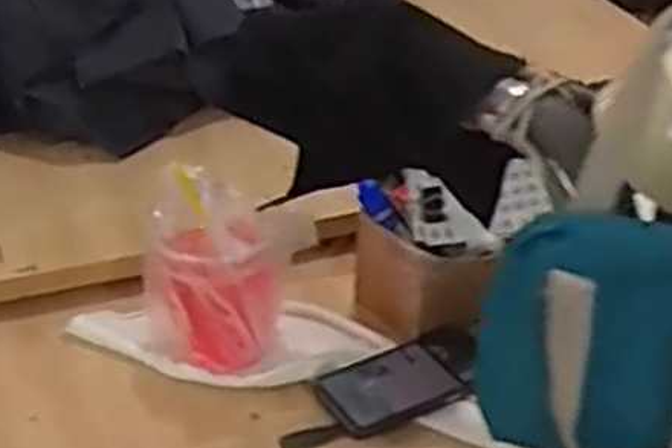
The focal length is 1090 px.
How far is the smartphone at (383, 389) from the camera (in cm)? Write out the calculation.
Edges: (322, 405), (474, 344)
Physical span across the line of sight ≈ 14.3 cm
Span in the image = √((474 − 322)² + (405 − 344)²) = 164 px
Depth = focal length × physical span / span in the image = 1090 × 14.3 / 164 = 95.0 cm
